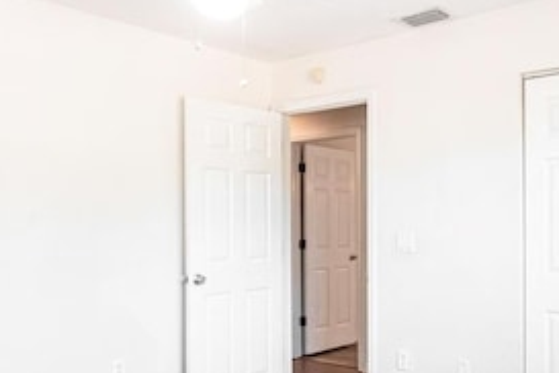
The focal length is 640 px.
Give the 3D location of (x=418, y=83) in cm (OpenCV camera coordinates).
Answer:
(83, -60, 372)

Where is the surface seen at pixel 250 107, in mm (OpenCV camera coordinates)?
(-175, -523, 4421)

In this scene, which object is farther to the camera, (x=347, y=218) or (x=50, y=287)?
(x=347, y=218)

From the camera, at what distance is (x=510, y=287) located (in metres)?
3.22

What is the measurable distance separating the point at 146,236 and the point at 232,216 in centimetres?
59

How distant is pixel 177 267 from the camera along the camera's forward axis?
4.00 metres

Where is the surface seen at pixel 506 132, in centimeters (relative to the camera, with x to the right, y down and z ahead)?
(121, -29, 329)

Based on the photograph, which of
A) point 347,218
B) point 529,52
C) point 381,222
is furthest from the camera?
point 347,218

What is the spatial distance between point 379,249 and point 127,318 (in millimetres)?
1535

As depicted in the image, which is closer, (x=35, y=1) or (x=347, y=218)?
(x=35, y=1)

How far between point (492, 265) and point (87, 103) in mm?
2364

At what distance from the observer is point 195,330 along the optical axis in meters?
3.94

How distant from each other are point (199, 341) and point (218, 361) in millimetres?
203

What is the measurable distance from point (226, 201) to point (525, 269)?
1.92 m

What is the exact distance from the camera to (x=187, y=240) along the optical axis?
13.0 feet

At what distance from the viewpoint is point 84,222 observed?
3.59 m

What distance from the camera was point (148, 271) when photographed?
3854mm

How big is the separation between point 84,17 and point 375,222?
2.00m

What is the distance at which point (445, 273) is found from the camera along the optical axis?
11.6ft

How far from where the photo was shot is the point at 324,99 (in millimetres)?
4255

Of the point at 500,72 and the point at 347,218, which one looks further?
the point at 347,218

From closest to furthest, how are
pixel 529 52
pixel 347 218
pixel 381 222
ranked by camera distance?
1. pixel 529 52
2. pixel 381 222
3. pixel 347 218

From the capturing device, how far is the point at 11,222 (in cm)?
332
